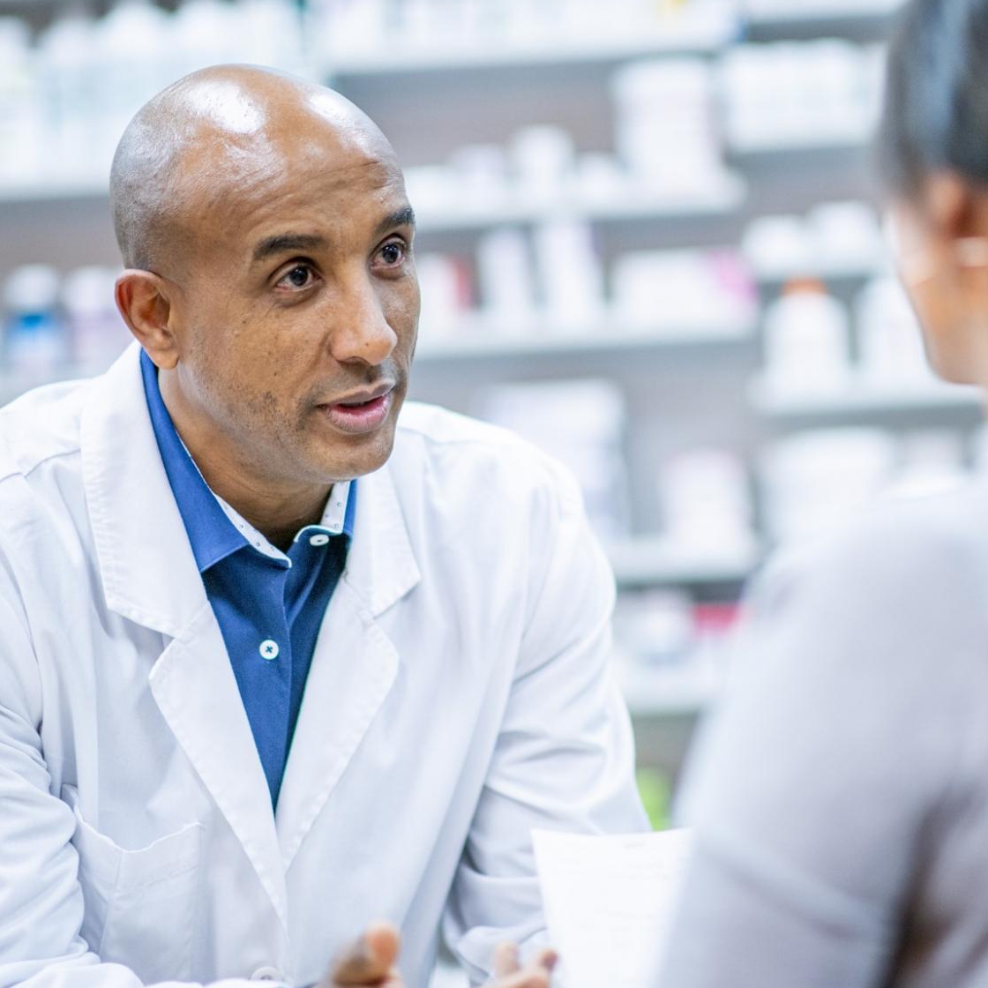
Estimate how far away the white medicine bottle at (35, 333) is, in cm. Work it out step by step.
Opposite edges: (32, 264), (38, 384)
True size ≈ 26.1 cm
Size in the image = √((38 − 32)² + (384 − 264)²) = 120 px
Focal length ≈ 1570 px
Distance from the camera = focal length × true size / size in the image = 1570 × 26.1 / 120 = 341.5 cm
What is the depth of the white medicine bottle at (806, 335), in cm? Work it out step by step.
Opposite edges: (806, 278), (806, 392)
True size ≈ 23.8 cm
Size in the image = 392 − 278 = 114 px
Distance from the camera = focal length × true size / size in the image = 1570 × 23.8 / 114 = 327.8 cm
